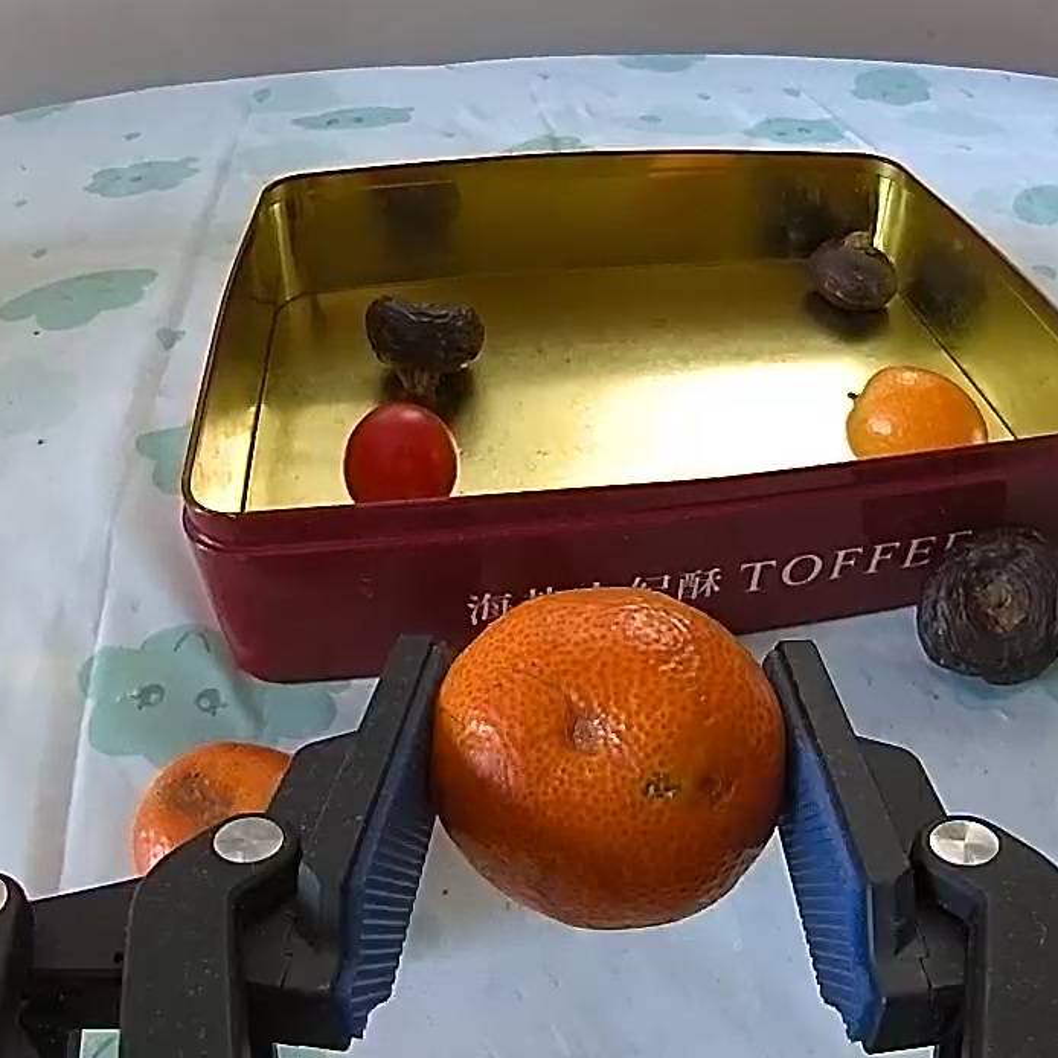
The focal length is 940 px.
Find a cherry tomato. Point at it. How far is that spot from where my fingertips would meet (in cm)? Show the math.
Where the fingertips would meet: pixel (602, 664), depth ≈ 13.1 cm
Cherry tomato: pixel (398, 456), depth ≈ 23.3 cm
Ahead = object depth − fingertip depth = 23.3 − 13.1 = 10.2 cm
Right of the fingertips ≈ -5.2 cm
Down from the fingertips ≈ -2.6 cm
Total distance = √(ahead² + right² + down²) = √(10.2² + (-5.2)² + (-2.6)²) = 11.7 cm
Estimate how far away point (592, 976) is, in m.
0.15
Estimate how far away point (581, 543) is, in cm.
19.2
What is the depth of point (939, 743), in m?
0.20
